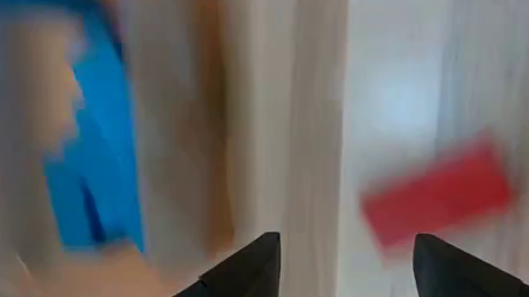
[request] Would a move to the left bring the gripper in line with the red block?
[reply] no
